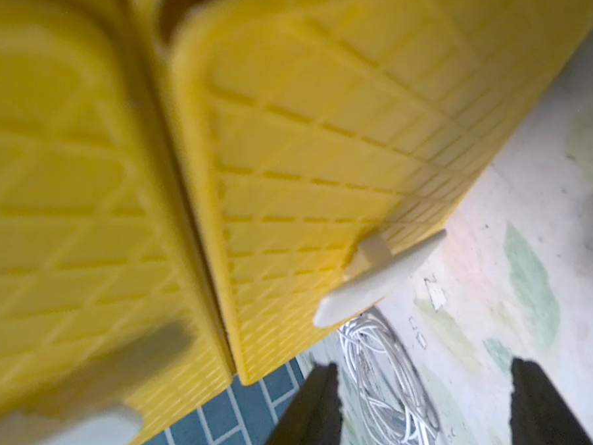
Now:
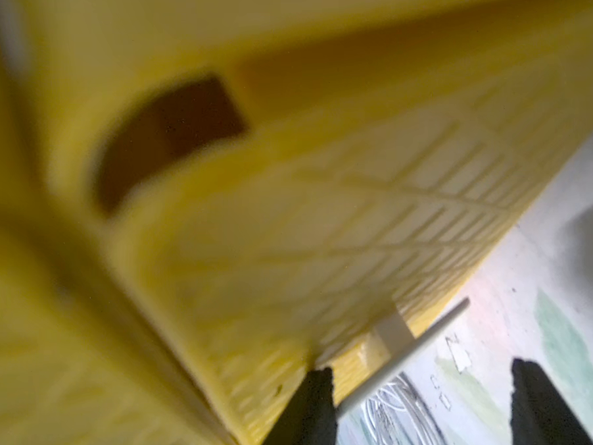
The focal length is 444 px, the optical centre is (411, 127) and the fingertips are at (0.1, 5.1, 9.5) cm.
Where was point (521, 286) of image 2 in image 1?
[493, 222]
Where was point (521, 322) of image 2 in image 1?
[492, 255]
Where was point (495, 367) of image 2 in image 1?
[467, 302]
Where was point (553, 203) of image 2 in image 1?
[523, 141]
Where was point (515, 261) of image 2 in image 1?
[489, 198]
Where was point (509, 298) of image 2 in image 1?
[483, 234]
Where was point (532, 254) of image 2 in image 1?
[504, 190]
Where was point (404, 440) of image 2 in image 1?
[382, 383]
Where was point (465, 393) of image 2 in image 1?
[439, 330]
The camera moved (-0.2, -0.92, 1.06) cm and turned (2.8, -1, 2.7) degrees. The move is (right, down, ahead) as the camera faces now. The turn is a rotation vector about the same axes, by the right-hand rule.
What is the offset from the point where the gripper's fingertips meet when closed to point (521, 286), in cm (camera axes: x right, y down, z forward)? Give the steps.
In image 1: (493, 222)
Lens distortion: small
Corrected for the turn = (493, 222) rotated by (-2.8, 1, -2.7) degrees = (507, 241)
Shift in y = 241 - 286 = -45 px
Pixels from centre = 241 - 127 = 114 px
Depth = (focal length * move down - pixels from centre * move ahead) / shift = (444 * (-0.92) - 114 * 1.06) / (-45) = (-408.48 - 120.84) / (-45) = -529.32 / (-45) = 11.8 cm
Right of the camera: about 2.9 cm
Down from the camera: about 3.9 cm
From the fingertips = (right, down, depth) - fingertips = (2.9, 3.9, 11.8) - (0.1, 5.1, 9.5) = (2.8, -1.2, 2.3) cm
Between the fingers? no
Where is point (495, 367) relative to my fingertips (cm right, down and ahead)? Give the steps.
In image 1: (467, 302)
Lens distortion: small
Corrected for the turn = (467, 302) rotated by (-2.8, 1, -2.7) degrees = (485, 325)
Shift in y = 325 - 367 = -42 px
Pixels from centre = 325 - 127 = 198 px
Depth = (focal length * move down - pixels from centre * move ahead) / shift = (444 * (-0.92) - 198 * 1.06) / (-42) = (-408.48 - 209.88) / (-42) = -618.36 / (-42) = 14.7 cm
Right of the camera: about 2.8 cm
Down from the camera: about 7.4 cm
From the fingertips = (right, down, depth) - fingertips = (2.8, 7.4, 14.7) - (0.1, 5.1, 9.5) = (2.7, 2.3, 5.2) cm
Between the fingers? no
